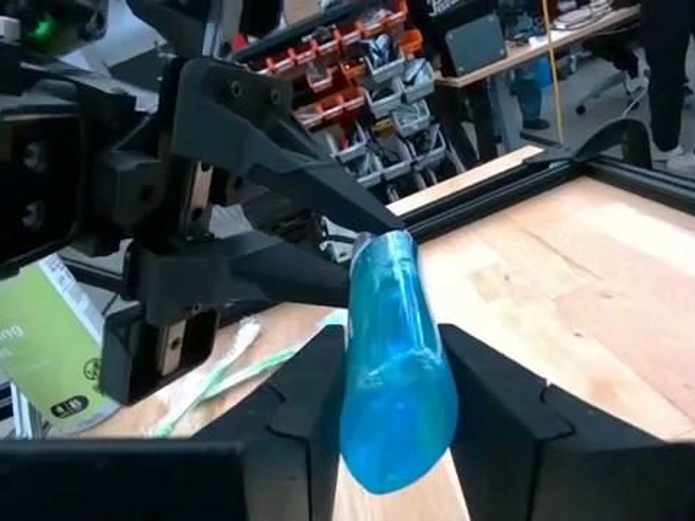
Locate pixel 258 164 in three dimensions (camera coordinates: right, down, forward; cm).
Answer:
(-2.8, -3.1, 14.8)

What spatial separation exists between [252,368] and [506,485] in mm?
446

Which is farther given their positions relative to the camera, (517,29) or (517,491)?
(517,29)

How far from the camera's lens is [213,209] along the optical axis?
0.635ft

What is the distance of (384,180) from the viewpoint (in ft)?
7.203

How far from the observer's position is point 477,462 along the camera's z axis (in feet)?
0.260

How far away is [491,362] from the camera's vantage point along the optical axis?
0.083m

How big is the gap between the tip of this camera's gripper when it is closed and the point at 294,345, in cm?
40.8

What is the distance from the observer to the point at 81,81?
0.145 m

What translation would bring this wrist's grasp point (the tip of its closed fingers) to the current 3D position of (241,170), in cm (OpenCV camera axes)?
(-4.3, -4.8, 4.0)

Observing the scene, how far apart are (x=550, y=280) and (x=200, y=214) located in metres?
0.356

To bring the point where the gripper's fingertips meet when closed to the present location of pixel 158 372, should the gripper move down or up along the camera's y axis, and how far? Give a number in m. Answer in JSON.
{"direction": "down", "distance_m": 0.025}

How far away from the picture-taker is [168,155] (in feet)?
0.522

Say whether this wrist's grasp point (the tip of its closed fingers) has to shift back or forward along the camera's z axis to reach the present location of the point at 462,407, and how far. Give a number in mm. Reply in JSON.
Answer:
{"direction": "back", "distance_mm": 24}

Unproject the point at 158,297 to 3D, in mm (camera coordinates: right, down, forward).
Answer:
(-66, 13, 161)

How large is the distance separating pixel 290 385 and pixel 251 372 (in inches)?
17.03

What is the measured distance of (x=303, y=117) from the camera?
2085 mm

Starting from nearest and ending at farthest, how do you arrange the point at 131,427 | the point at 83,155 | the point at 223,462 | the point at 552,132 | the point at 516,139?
1. the point at 223,462
2. the point at 83,155
3. the point at 131,427
4. the point at 516,139
5. the point at 552,132

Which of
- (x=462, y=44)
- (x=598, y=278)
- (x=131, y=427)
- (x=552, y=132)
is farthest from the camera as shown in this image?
(x=552, y=132)

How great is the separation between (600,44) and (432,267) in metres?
3.267

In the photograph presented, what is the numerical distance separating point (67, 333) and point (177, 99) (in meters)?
0.443

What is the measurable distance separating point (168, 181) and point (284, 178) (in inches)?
1.75

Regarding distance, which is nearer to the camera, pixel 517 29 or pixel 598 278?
pixel 598 278

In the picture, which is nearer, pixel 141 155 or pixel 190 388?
pixel 141 155

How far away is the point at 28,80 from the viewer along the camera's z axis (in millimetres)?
134

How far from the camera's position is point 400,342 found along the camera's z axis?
83 millimetres

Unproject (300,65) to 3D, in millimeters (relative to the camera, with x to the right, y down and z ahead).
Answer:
(-204, -841, 2014)
